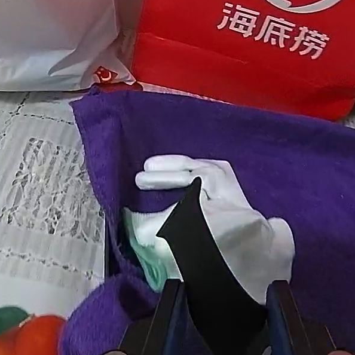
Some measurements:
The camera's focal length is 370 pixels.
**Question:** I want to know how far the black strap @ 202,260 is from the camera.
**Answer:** 12.8 centimeters

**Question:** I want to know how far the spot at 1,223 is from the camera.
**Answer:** 22.4 centimeters

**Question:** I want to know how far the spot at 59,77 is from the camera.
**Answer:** 28.2 centimeters

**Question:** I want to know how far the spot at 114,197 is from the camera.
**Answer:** 22.0 centimeters

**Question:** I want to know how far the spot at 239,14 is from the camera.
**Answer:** 28.1 centimeters

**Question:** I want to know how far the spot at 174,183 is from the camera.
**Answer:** 25.4 centimeters

